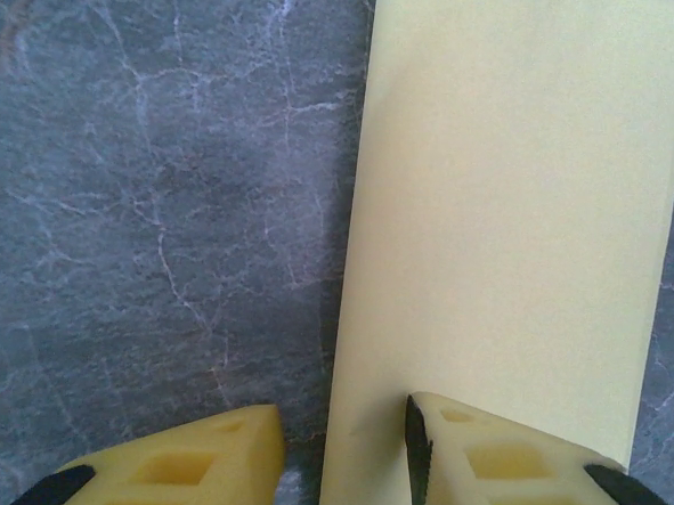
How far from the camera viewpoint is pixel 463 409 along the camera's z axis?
0.081 meters

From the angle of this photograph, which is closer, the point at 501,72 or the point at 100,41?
the point at 100,41

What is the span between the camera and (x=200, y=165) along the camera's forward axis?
82 millimetres

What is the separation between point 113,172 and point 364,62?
0.171 ft

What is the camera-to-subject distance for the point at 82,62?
0.244 feet

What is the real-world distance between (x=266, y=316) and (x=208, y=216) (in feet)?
0.074

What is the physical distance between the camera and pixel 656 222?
0.394 ft

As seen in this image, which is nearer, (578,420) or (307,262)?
(307,262)

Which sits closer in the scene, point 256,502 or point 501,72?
point 256,502

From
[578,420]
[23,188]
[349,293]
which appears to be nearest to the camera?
[23,188]

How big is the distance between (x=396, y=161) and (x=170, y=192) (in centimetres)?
4.5

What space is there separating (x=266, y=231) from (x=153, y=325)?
2.7 cm

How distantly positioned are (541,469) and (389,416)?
41 millimetres

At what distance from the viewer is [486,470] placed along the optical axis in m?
0.071

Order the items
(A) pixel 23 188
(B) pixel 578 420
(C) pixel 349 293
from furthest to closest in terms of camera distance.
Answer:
(B) pixel 578 420 > (C) pixel 349 293 > (A) pixel 23 188

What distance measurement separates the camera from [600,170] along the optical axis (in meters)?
0.112

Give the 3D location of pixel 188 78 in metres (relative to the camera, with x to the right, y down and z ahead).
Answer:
(-0.027, -0.031, 0.080)

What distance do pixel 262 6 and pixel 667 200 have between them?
0.375 feet

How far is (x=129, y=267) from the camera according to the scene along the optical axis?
0.264 ft

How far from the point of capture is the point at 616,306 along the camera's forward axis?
0.390ft

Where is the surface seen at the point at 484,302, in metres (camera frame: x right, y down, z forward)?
(0.034, 0.012, 0.105)

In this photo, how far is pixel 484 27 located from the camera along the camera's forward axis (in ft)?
0.318

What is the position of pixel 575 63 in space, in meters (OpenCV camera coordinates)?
(0.056, -0.045, 0.106)
